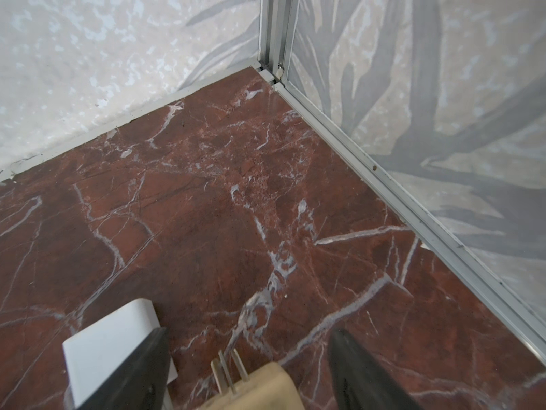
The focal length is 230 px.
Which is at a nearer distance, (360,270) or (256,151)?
(360,270)

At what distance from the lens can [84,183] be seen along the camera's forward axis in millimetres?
199

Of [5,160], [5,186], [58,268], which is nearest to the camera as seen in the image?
[58,268]

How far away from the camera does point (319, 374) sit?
159 mm

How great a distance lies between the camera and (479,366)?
0.570 ft

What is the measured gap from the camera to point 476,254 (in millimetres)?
257

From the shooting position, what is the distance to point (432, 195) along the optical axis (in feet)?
0.86

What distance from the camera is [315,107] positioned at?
33.3 cm

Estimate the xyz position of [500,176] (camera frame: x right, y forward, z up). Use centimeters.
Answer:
(18.5, 21.1, 2.2)

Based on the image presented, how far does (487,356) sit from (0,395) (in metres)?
0.33

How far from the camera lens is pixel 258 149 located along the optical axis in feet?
0.76

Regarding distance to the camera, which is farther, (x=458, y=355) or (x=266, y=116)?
(x=266, y=116)

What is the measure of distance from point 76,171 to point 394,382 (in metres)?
0.27

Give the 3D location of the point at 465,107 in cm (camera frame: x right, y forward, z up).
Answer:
(15.5, 20.6, 7.4)

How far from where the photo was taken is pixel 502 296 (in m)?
0.24

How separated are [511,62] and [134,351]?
0.880 ft

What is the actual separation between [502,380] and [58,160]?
396 millimetres
